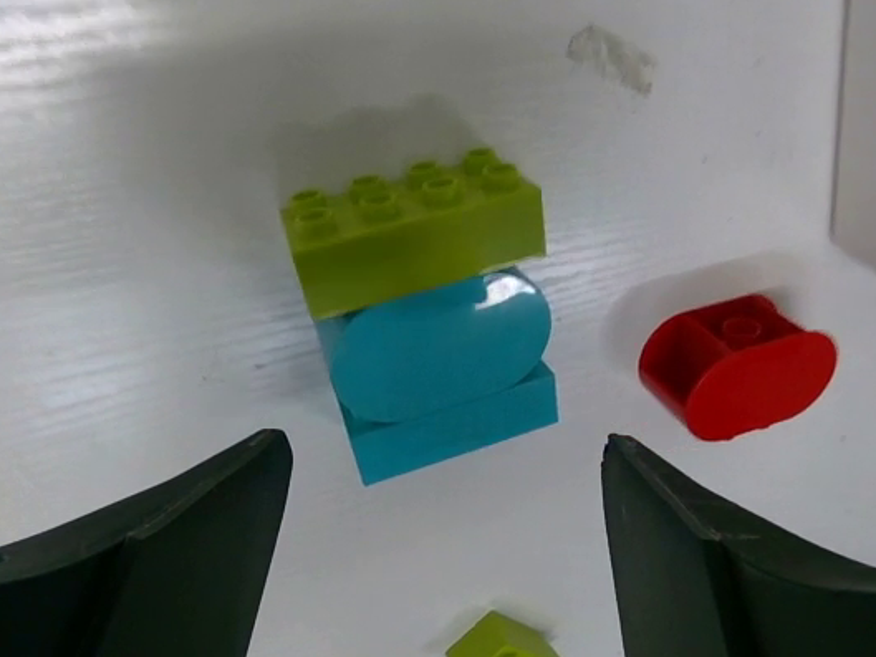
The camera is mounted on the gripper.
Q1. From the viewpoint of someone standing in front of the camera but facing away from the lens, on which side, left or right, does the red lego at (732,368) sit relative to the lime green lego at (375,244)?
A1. right

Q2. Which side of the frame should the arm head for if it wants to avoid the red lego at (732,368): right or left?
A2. left

